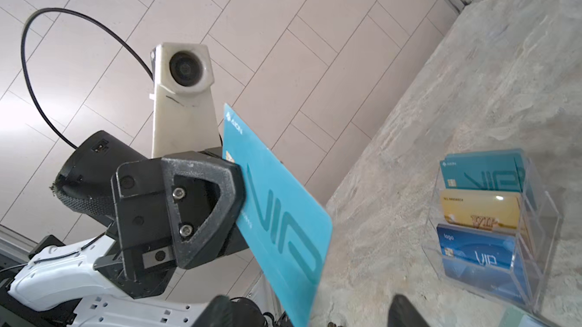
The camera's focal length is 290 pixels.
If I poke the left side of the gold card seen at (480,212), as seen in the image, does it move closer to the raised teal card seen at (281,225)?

no

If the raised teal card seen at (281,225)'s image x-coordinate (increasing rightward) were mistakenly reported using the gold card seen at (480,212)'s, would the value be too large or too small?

too large

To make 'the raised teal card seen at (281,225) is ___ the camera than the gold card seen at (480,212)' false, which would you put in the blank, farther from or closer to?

farther from

